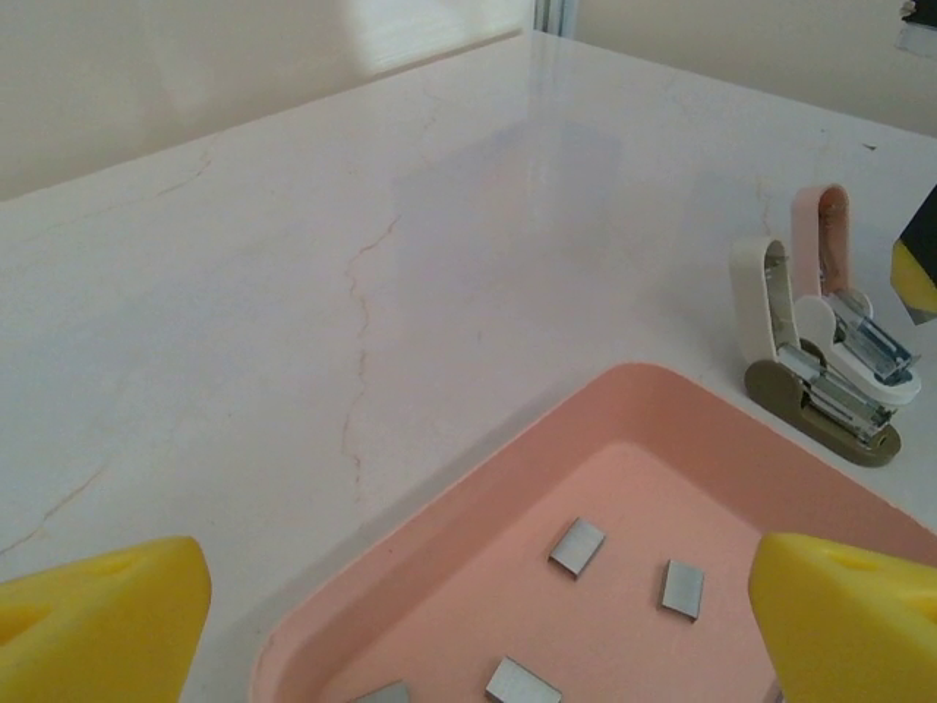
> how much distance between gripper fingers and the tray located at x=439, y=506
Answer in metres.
0.092 metres.
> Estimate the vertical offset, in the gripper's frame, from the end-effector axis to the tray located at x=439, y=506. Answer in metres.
Down: 0.052 metres.
